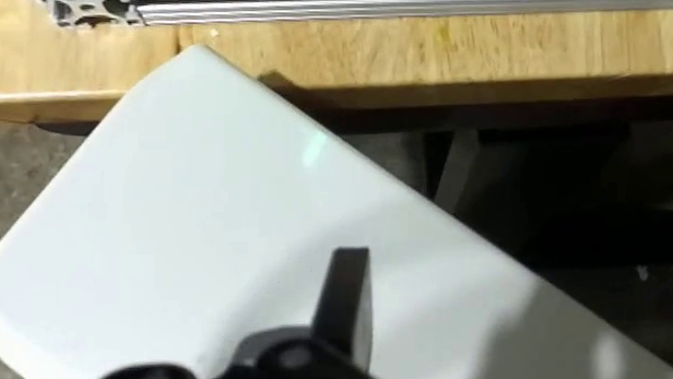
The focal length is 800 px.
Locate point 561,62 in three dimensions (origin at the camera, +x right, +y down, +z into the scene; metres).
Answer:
(0.108, -0.061, 0.374)

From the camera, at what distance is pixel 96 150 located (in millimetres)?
269

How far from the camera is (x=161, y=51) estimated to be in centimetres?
37.7

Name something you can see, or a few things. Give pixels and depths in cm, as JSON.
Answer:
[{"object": "wooden counter", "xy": [434, 54], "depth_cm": 37.5}]

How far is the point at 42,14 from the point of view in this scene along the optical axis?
383 mm

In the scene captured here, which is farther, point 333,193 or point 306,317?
point 333,193

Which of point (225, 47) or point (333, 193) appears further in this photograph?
point (225, 47)

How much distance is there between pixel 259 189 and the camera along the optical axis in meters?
0.28

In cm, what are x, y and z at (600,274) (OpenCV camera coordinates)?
(36.8, 12.0, 108.6)

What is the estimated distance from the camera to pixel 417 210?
29.1cm

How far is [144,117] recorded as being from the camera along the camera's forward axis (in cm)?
28.2

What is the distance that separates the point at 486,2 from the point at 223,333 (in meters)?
0.21

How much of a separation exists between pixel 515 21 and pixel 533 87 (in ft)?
0.11

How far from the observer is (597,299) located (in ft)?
3.54

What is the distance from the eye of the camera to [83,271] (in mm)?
242

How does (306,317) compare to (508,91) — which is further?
(508,91)

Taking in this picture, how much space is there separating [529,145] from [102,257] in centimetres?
33.8

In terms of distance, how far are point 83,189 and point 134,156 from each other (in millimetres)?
20
